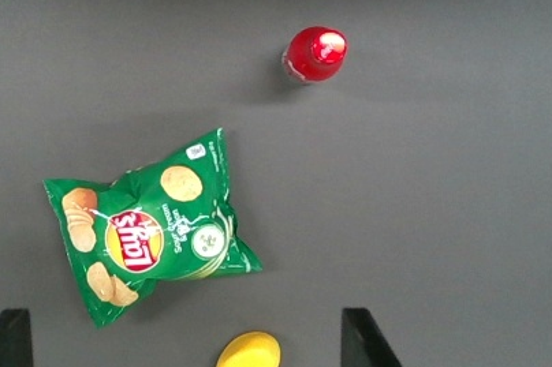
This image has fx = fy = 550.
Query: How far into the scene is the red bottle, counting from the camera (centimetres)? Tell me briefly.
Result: Its depth is about 47.9 cm.
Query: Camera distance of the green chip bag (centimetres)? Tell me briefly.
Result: Approximately 53.4 cm.
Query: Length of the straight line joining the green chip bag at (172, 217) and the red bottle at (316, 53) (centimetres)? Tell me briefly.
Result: Estimated: 20.9 cm.
